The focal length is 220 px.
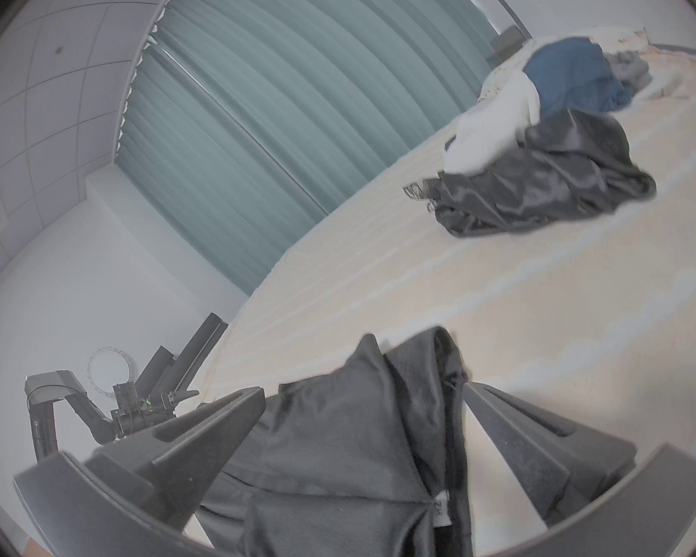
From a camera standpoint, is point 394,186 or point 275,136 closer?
point 394,186

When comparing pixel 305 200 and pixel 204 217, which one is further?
pixel 204 217

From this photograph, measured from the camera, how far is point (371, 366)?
0.559 feet

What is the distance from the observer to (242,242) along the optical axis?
2.034 meters

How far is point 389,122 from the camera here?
1152 millimetres

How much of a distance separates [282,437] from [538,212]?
309 mm

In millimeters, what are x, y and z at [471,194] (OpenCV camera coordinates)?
(124, -86, 193)

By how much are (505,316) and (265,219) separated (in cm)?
194.2

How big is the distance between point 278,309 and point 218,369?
0.332 m

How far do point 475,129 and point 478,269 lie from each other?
174 mm

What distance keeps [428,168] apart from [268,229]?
1655 mm

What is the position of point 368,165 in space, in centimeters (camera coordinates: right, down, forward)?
(13.5, -75.4, 135.2)

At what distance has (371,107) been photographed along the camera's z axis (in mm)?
1105

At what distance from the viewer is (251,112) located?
122.2cm

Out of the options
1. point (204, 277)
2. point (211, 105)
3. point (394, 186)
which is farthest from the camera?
point (204, 277)

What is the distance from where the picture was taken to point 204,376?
0.712m

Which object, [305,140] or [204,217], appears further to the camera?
[204,217]

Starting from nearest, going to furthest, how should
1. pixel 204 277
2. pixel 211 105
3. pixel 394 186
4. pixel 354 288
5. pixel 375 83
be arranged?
pixel 354 288 < pixel 394 186 < pixel 375 83 < pixel 211 105 < pixel 204 277

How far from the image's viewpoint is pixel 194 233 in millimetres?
2091

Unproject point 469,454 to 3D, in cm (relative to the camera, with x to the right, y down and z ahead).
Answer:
(6.5, 9.6, 8.8)

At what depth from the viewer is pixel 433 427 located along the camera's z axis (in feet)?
0.360

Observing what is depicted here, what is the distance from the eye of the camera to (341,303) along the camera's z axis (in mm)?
331

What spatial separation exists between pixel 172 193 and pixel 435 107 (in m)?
2.471
